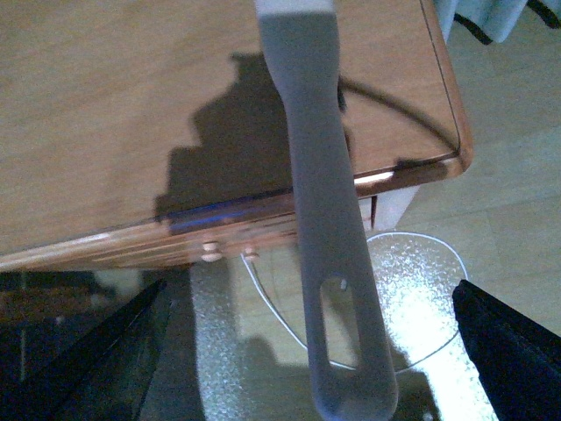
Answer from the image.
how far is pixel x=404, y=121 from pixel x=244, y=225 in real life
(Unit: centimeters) 13.3
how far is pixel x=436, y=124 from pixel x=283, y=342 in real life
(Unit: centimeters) 55.1
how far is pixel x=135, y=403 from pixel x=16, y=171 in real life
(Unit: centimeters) 28.4
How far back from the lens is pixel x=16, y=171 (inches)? 11.2
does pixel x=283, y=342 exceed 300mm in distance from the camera yes
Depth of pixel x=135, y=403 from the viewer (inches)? 3.2
